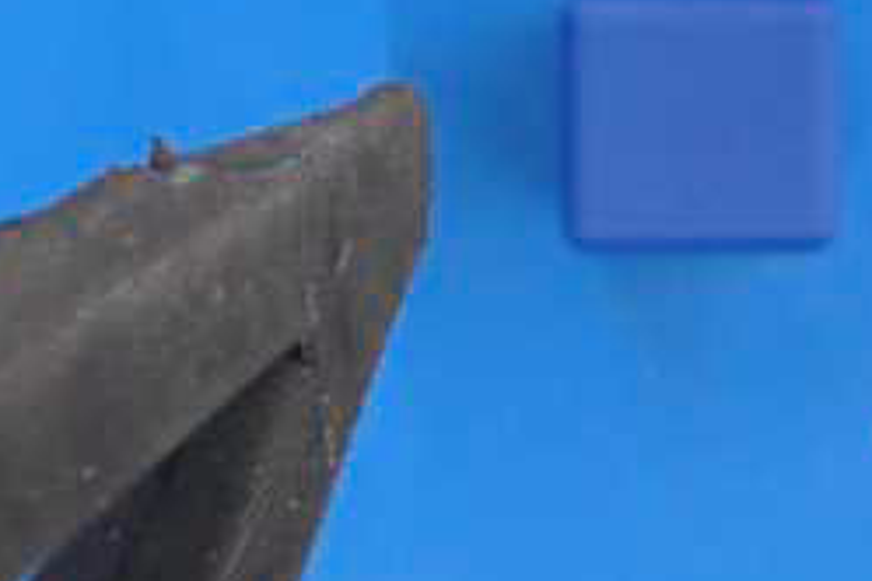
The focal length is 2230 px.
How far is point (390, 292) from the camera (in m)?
0.160
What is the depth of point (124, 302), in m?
0.114
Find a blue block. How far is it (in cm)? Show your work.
Position in the image: (705, 120)
Edge pixels: (565, 119), (838, 119)
Size in pixels = 838 - 565 = 273 px
Physical size ≈ 3.8 cm
Depth = focal length × physical size / size in pixels = 2230 × 3.8 / 273 = 31.0 cm
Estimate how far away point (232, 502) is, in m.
0.137
